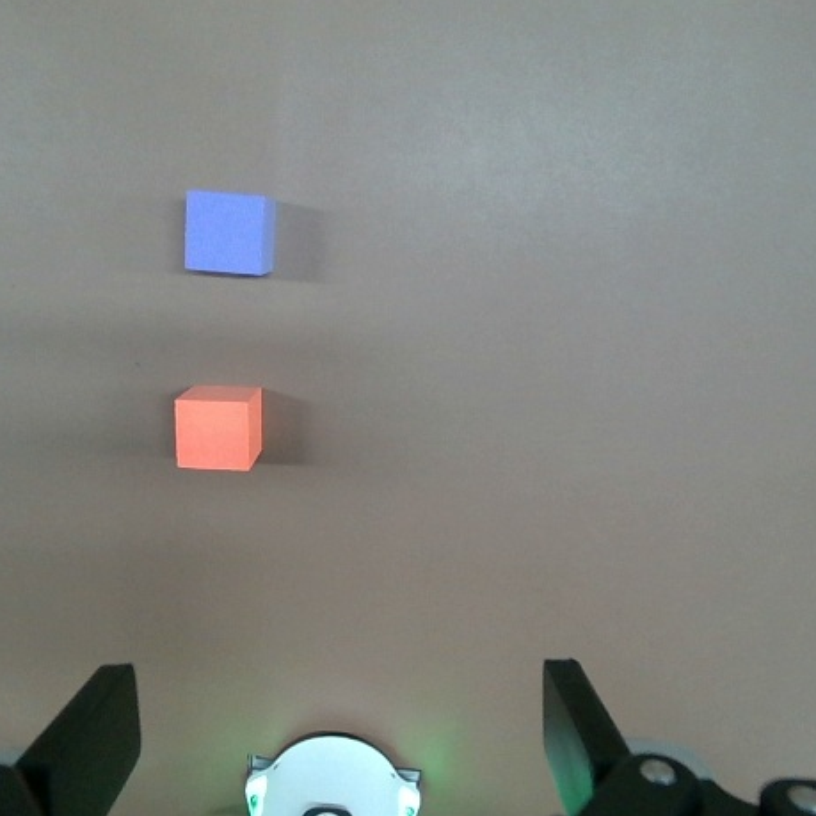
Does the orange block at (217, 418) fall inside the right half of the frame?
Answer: No
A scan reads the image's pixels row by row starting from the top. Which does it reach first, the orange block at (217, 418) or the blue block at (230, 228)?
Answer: The blue block
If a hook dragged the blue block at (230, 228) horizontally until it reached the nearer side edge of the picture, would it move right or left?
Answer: Left
